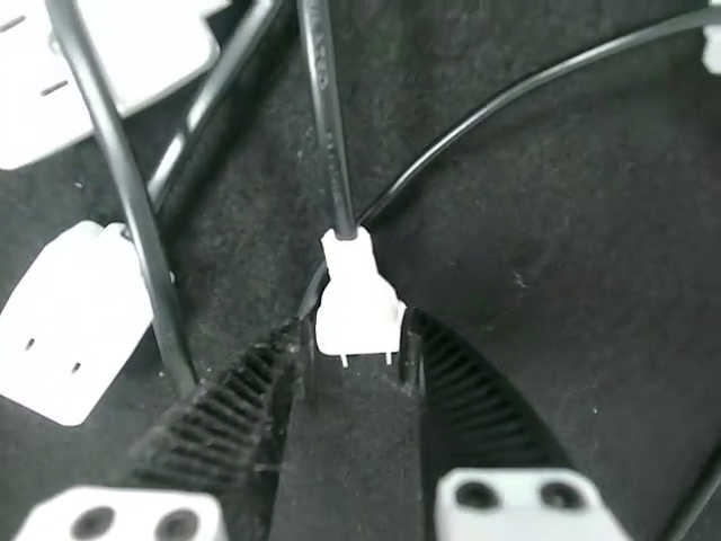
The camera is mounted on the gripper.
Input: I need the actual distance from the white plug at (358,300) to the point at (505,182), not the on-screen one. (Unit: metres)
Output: About 0.046 m.
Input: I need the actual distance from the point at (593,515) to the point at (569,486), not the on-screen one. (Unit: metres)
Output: About 0.005 m.
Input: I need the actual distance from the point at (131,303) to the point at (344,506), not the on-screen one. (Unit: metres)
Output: About 0.104 m.
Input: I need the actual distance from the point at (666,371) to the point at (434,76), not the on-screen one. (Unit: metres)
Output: About 0.109 m.
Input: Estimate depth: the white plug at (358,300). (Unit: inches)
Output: About 4.7 in.
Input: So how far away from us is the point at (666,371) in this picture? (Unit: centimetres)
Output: About 14.9 cm.
